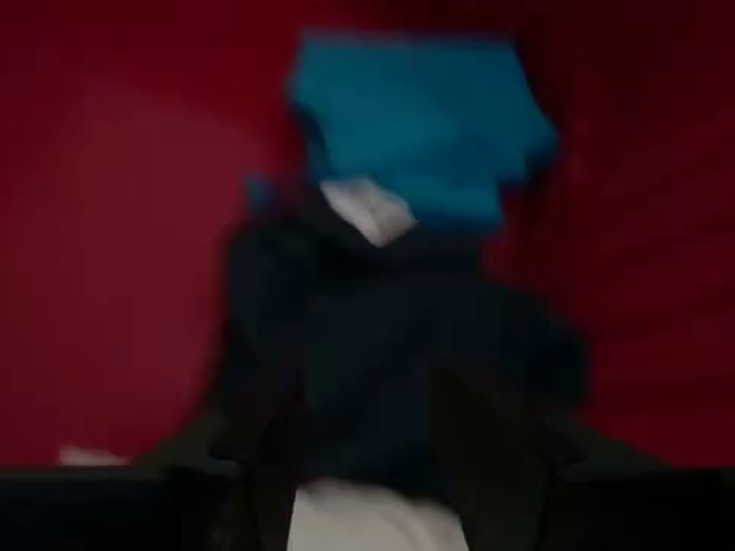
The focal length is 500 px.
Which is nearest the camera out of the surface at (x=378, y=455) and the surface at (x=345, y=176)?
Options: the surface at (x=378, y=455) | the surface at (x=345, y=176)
the surface at (x=378, y=455)
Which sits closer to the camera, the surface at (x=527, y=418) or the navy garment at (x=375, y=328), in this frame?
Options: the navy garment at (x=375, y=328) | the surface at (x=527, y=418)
the surface at (x=527, y=418)
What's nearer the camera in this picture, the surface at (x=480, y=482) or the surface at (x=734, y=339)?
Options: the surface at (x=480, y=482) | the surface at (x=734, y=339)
the surface at (x=480, y=482)
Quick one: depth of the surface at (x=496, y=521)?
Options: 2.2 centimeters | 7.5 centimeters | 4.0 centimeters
7.5 centimeters
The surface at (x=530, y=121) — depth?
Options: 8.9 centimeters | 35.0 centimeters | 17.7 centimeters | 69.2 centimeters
35.0 centimeters
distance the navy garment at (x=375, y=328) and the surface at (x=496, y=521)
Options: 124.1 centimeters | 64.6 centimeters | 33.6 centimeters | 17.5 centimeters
17.5 centimeters
